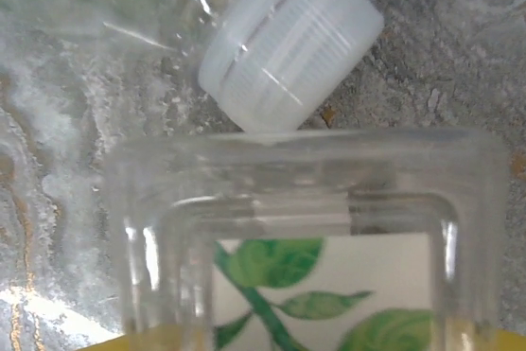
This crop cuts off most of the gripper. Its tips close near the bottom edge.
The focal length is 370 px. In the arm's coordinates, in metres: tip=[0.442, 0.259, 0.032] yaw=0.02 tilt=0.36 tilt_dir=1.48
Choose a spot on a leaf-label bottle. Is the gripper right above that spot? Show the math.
Leaf-label bottle: at (322, 318)
Going straight down, the gripper lands at: (306, 316)
Offset right in the picture ~ 0.000 m
Offset up in the picture ~ 0.023 m
Picture right, in the arm's axes = (cos(yaw), sin(yaw)) = (cos(0.02), sin(0.02)) = (1.000, 0.020)
Picture up, in the arm's axes = (-sin(yaw), cos(yaw)) = (-0.020, 1.000)
Move = offset right * picture right + offset up * picture up = 0.000 * (1.000, 0.020) + 0.023 * (-0.020, 1.000) = (0.000, 0.023) m
New position = tip + move = (0.442, 0.259) + (0.000, 0.023) = (0.442, 0.282) m
Length of the move = sqrt(0.000**2 + 0.023**2) = 0.023 m
Lined up (within 0.02 m)? 0.023 >= 0.02, so no
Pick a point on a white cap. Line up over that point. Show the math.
White cap: at (289, 44)
Going straight down, the gripper lands at: (306, 316)
Offset right in the picture ~ -0.003 m
Offset up in the picture ~ 0.061 m
Picture right, in the arm's axes = (cos(yaw), sin(yaw)) = (cos(0.02), sin(0.02)) = (1.000, 0.020)
Picture up, in the arm's axes = (-sin(yaw), cos(yaw)) = (-0.020, 1.000)
Move = offset right * picture right + offset up * picture up = -0.003 * (1.000, 0.020) + 0.061 * (-0.020, 1.000) = (-0.004, 0.061) m
New position = tip + move = (0.442, 0.259) + (-0.004, 0.061) = (0.438, 0.320) m
Length of the move = sqrt((-0.004)**2 + 0.061**2) = 0.061 m
Already lined up (within 0.02 m)? 0.061 >= 0.02, so no
